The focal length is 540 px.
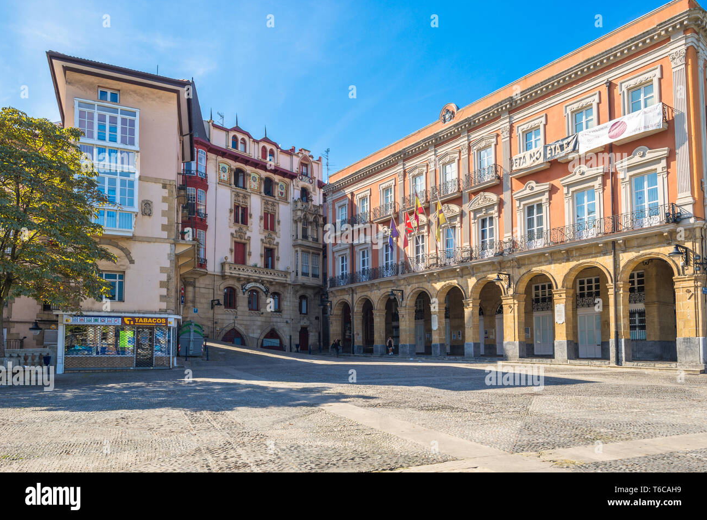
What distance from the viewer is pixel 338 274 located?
154ft

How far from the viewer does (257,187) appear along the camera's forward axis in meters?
47.9

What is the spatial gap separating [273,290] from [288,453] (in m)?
41.5

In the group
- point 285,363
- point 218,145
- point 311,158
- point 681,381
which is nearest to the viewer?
point 681,381

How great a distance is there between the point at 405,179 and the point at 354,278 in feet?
30.2

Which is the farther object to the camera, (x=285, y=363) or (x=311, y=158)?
(x=311, y=158)

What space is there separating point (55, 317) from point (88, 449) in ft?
86.5

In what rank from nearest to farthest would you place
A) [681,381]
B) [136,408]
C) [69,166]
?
[136,408]
[681,381]
[69,166]

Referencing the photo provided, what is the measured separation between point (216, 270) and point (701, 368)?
33377mm

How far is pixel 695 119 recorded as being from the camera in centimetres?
2385

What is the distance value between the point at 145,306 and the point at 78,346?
3315mm

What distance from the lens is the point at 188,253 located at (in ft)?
99.4

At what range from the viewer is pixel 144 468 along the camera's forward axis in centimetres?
590

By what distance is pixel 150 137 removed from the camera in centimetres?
2712

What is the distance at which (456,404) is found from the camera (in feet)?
37.9

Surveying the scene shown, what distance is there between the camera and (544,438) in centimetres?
763

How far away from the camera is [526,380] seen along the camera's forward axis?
17.3 meters

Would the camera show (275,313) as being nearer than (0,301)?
No

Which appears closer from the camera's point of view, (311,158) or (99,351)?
(99,351)

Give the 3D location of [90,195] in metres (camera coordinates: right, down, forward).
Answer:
(-10.43, -2.55, 21.42)

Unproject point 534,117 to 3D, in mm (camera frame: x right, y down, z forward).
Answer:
(10367, -8158, 30922)

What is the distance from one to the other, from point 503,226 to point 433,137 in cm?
911

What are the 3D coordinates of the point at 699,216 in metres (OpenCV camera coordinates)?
(14.78, -1.88, 23.05)
